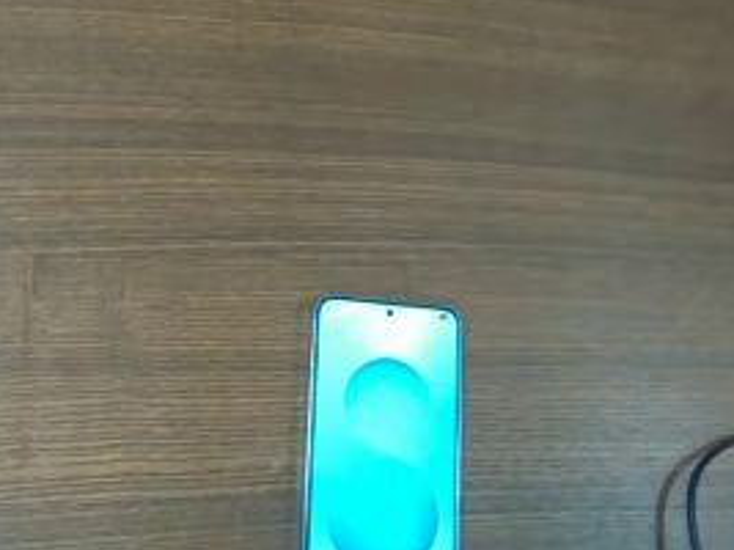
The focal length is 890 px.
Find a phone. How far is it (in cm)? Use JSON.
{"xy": [386, 358], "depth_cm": 40.3}
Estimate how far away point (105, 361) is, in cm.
37.8
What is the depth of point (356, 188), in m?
0.42
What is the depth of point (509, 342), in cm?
43.0
